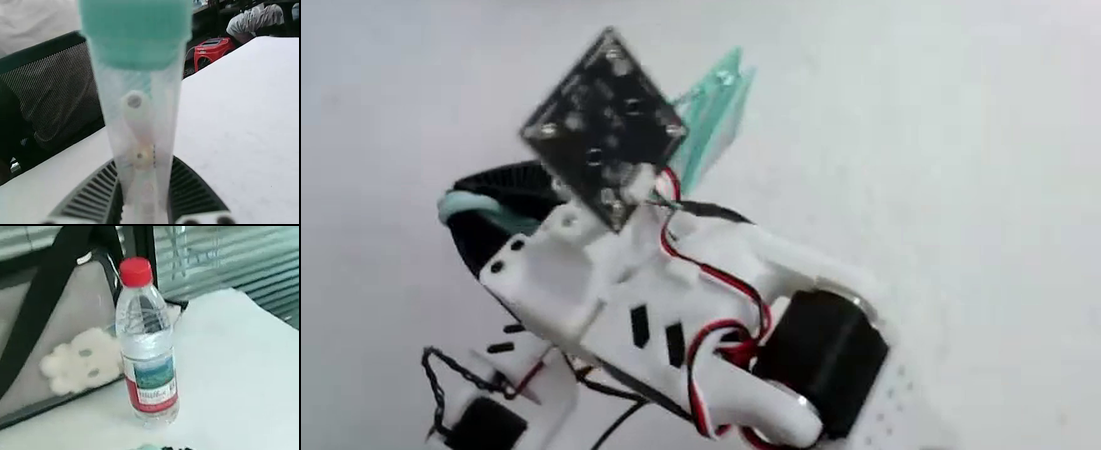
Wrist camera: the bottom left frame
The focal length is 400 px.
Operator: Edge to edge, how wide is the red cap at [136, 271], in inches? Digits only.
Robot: 1.3
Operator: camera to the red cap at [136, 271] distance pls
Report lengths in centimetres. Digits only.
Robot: 38.7
